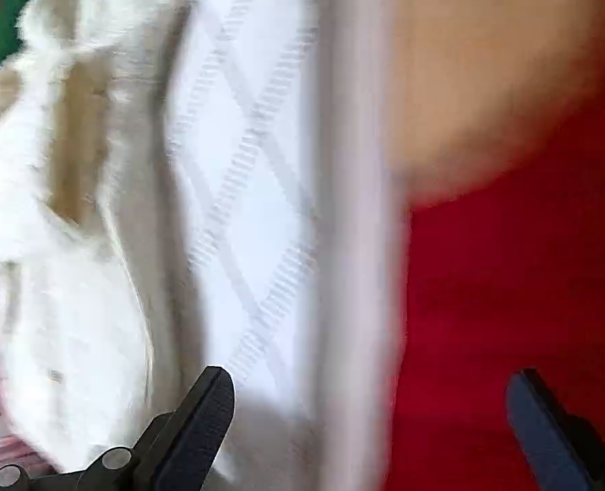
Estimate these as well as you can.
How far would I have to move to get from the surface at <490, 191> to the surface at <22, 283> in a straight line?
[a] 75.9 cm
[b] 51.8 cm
b
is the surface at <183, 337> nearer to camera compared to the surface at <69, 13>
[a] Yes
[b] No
a
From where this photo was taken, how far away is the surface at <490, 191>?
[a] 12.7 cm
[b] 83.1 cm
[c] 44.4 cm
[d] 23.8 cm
a
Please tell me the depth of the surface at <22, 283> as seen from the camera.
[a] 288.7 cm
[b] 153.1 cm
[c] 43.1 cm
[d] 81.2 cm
c
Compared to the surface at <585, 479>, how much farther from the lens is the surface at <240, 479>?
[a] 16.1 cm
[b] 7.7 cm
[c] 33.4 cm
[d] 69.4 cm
a
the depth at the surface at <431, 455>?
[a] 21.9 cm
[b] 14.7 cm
b
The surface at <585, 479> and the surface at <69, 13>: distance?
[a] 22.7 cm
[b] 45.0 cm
b
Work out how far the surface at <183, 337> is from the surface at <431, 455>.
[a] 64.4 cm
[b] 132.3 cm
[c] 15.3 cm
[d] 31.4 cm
c
